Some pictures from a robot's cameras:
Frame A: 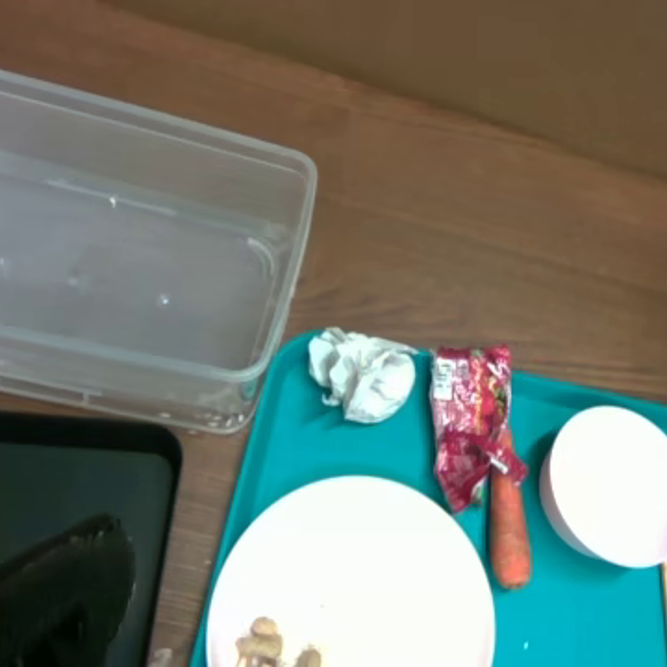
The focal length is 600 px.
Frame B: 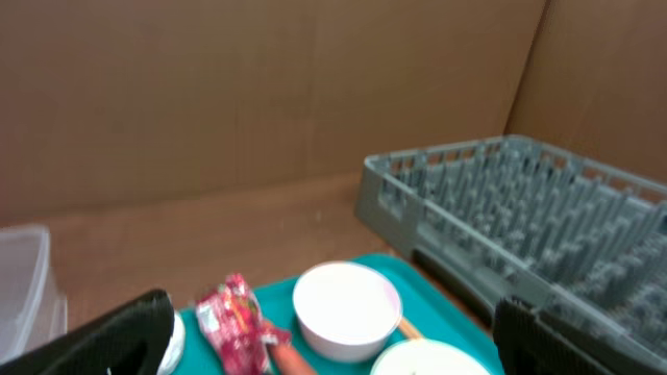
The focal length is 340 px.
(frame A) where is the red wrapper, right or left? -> right
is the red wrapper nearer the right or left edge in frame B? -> left
